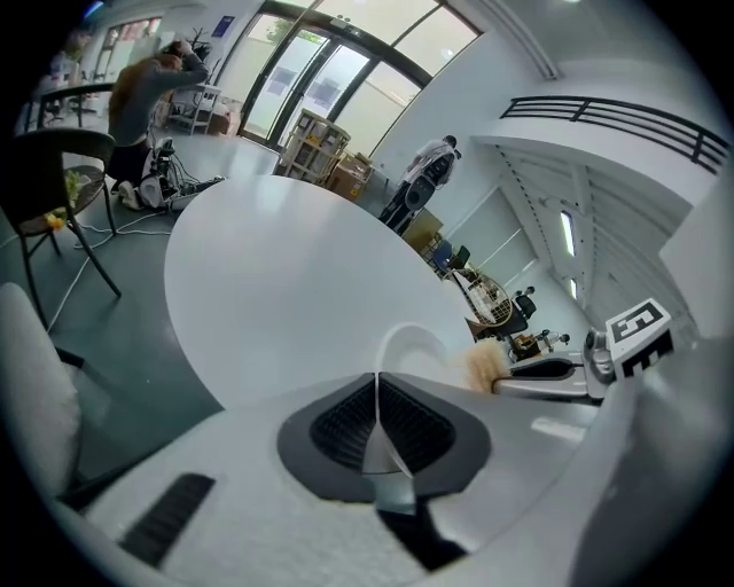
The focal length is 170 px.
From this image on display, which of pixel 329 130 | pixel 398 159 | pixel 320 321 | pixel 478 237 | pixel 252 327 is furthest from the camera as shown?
pixel 478 237

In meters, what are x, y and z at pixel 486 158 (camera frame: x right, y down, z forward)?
(2.387, -2.712, 2.701)

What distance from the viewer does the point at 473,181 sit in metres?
3.057

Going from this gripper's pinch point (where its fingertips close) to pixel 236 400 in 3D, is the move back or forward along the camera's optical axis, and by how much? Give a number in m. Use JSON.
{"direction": "back", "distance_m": 0.036}

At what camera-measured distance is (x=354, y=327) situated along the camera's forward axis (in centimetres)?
17.4

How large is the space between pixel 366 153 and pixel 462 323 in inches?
142.62

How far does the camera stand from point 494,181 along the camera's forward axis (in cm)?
303.3

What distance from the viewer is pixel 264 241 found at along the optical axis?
0.163 meters

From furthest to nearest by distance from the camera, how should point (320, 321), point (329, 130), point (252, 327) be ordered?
point (329, 130)
point (320, 321)
point (252, 327)

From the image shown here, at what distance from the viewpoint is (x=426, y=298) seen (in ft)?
1.076

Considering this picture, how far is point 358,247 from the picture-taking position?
0.948 feet

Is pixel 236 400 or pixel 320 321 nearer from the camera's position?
pixel 236 400

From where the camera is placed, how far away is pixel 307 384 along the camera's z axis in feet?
0.359

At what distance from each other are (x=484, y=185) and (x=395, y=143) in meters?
2.165

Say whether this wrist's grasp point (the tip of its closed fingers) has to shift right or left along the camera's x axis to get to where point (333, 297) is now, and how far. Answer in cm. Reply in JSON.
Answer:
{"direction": "left", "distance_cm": 4.9}

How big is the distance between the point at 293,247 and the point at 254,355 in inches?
5.11

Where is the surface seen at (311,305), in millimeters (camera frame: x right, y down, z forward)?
(-57, 16, 156)

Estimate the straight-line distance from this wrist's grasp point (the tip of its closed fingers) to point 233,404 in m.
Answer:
0.096

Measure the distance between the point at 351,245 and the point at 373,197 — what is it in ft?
10.158

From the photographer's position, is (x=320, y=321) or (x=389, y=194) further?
(x=389, y=194)

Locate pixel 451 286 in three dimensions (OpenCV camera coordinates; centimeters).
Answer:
(59.4, -2.0, 123.4)

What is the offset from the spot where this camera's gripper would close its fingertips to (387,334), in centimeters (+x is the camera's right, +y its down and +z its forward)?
(0.9, -0.1, 8.6)

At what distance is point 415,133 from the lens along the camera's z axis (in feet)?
8.016

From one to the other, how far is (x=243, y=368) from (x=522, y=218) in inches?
227.15

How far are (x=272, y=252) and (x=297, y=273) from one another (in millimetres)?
34

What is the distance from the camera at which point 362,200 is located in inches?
116.71

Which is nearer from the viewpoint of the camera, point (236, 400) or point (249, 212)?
point (236, 400)
